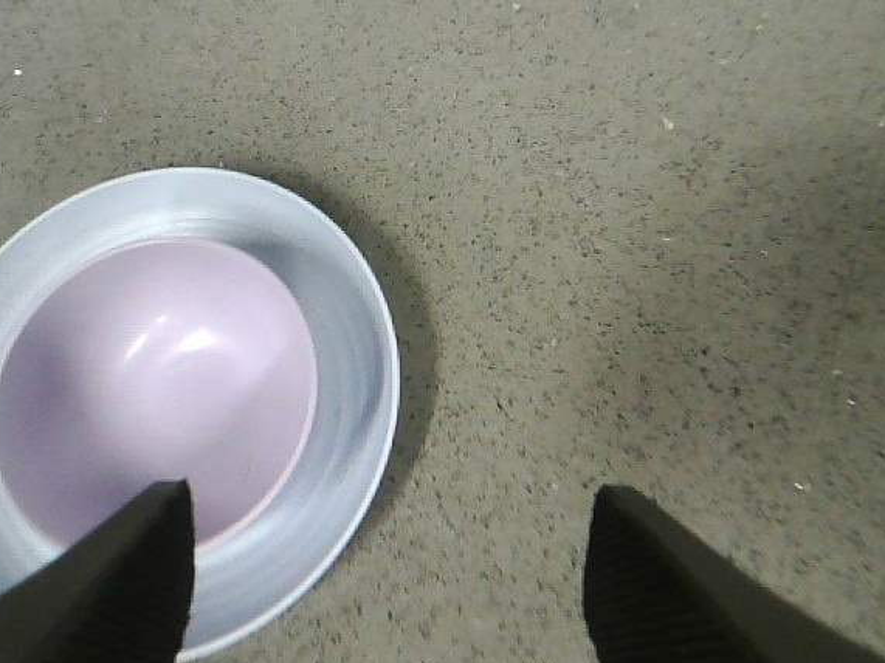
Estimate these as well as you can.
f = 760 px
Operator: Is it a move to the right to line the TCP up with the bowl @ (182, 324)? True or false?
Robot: False.
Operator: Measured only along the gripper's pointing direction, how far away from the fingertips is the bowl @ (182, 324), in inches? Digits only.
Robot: 9.4
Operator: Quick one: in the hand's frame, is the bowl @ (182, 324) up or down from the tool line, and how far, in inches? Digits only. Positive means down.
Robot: 1.9
